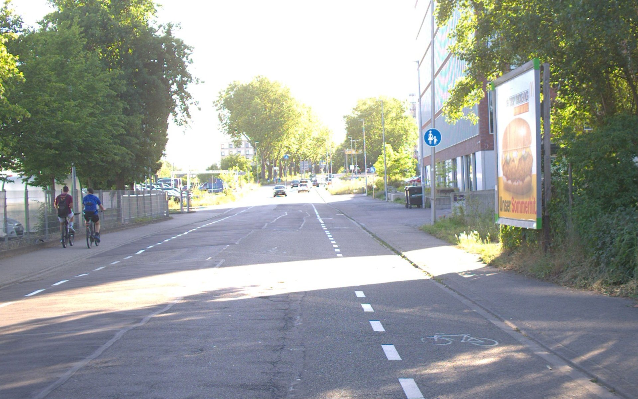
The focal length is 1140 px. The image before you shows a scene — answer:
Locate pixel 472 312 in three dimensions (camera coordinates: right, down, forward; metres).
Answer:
(2.04, 1.52, 14.95)

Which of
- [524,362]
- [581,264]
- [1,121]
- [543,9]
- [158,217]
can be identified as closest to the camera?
[524,362]

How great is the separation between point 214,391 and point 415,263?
1768 cm

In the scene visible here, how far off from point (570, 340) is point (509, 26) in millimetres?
9823

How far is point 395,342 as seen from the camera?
37.7 feet

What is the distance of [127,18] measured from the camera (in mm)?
53700

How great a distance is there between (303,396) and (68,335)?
4835mm

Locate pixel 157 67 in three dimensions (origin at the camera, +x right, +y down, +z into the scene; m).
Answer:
(-7.55, -6.03, 53.88)

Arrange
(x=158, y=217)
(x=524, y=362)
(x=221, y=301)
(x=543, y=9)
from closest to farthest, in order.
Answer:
(x=524, y=362) → (x=221, y=301) → (x=543, y=9) → (x=158, y=217)

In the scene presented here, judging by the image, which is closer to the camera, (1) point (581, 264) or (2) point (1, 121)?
(1) point (581, 264)

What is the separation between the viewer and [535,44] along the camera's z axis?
20.3 metres

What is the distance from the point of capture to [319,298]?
16414 millimetres

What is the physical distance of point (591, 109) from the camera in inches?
802

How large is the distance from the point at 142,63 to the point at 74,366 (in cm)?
4406

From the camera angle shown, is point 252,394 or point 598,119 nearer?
point 252,394

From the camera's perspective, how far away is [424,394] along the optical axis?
850cm

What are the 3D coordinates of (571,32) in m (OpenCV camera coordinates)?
(4.50, -2.87, 20.16)

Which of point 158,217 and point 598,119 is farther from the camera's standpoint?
point 158,217

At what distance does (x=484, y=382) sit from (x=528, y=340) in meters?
3.03

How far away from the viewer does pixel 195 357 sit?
10388 millimetres

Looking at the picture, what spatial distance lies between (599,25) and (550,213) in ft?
10.3

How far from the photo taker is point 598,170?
699 inches

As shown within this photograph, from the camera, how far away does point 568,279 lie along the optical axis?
17.3 metres
